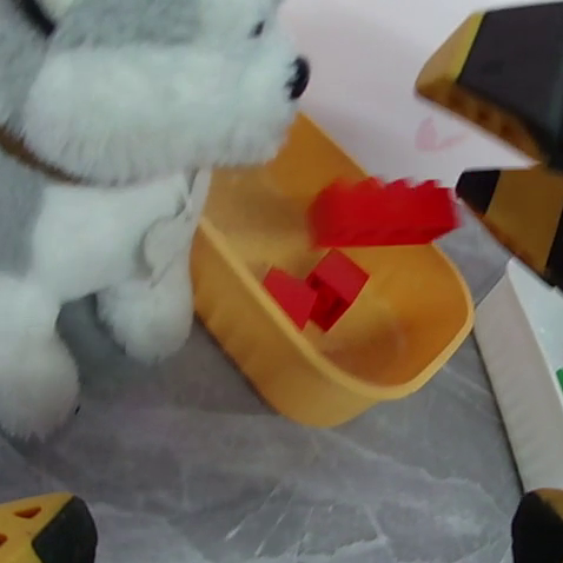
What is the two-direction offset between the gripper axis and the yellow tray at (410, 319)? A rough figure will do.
right 7 cm, down 10 cm
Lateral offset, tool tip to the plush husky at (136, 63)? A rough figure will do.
left 4 cm
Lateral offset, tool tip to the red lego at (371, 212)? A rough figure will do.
right 3 cm
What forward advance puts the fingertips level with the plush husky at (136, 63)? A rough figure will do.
6 cm
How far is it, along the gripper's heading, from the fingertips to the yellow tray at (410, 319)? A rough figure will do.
24 cm
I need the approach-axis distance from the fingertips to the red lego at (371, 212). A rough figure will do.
15 cm
